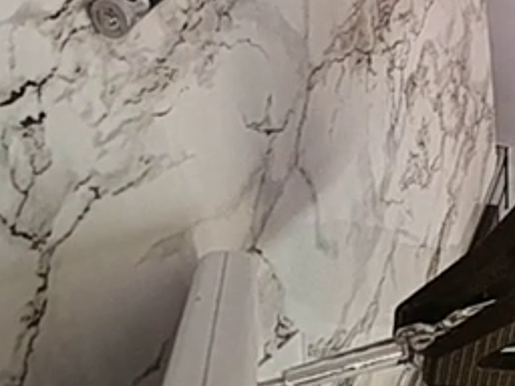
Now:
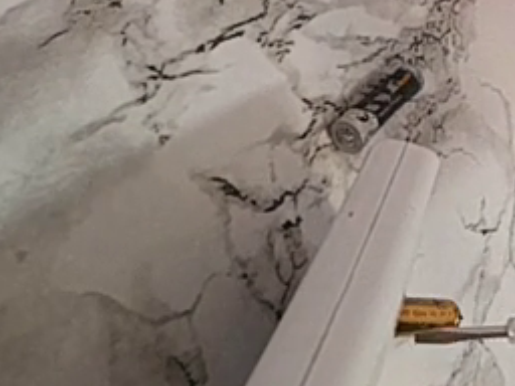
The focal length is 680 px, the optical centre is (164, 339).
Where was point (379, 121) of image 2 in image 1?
[150, 2]
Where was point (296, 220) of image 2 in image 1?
[39, 115]
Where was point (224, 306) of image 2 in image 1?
out of view
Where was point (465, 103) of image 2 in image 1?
out of view
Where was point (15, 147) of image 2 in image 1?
out of view
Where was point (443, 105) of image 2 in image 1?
out of view
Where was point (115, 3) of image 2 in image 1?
out of view
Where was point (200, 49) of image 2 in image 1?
out of view
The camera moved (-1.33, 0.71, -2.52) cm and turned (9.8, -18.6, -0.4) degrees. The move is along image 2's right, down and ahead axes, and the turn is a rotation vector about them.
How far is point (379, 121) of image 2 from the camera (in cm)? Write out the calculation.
In image 1: (150, 2)
Lens distortion: too large to triangulate
Estimated depth: about 16.7 cm
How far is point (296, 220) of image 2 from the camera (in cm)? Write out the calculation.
In image 1: (39, 115)
Lens distortion: too large to triangulate
Estimated depth: about 16.3 cm
